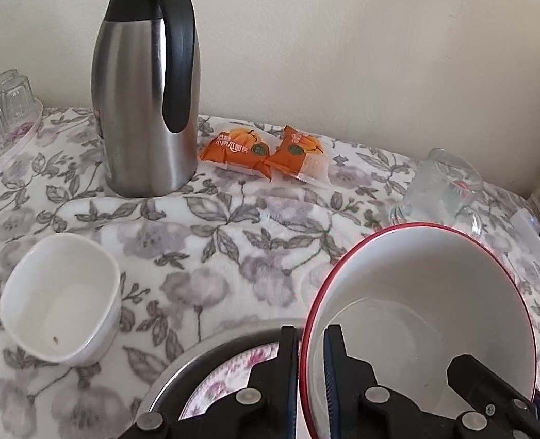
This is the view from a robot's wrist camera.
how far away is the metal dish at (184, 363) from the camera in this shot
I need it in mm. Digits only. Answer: 197
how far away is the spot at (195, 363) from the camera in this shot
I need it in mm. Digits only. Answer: 200
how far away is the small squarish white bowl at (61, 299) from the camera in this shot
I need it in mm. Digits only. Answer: 263
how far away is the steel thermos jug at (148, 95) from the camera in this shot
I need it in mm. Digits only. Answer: 285
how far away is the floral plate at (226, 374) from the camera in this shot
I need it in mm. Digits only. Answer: 203
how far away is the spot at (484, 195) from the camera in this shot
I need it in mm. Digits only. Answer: 510
